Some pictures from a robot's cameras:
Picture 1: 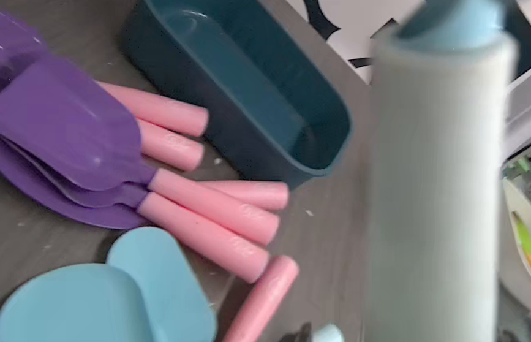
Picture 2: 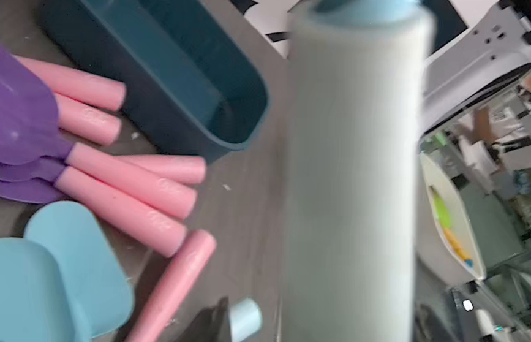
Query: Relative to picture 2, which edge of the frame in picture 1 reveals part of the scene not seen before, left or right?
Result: left
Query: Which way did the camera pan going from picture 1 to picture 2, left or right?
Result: right
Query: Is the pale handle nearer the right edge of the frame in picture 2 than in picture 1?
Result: no
